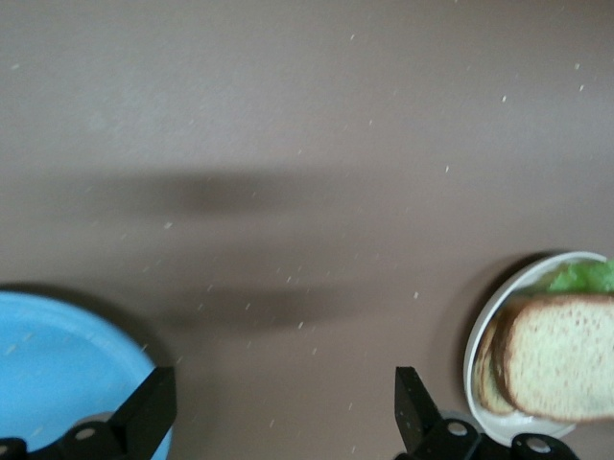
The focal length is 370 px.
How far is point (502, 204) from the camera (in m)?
0.328
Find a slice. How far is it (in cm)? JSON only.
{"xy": [554, 342], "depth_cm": 32.4}
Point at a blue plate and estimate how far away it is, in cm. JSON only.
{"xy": [71, 368], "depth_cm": 24.5}
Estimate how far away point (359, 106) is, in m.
0.274
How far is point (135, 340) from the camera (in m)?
0.263
